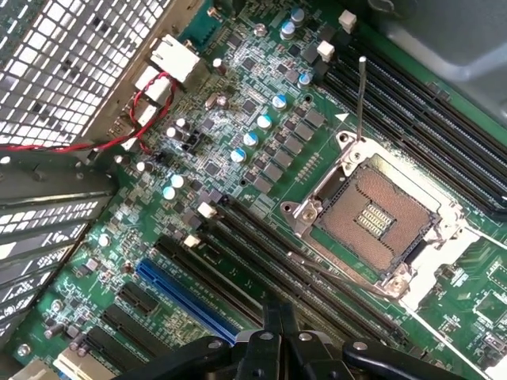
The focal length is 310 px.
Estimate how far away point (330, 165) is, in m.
0.197
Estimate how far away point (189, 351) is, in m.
0.095
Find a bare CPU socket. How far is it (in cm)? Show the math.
Pixel: (372, 218)
Endpoints: (339, 191), (412, 249)
Size in the image = √((412 − 339)² + (249 − 191)²) = 93 px
True size ≈ 5.8 cm
Depth = focal length × true size ÷ size in the image = 310 × 5.8 ÷ 93 = 19.3 cm
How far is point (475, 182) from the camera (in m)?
0.187
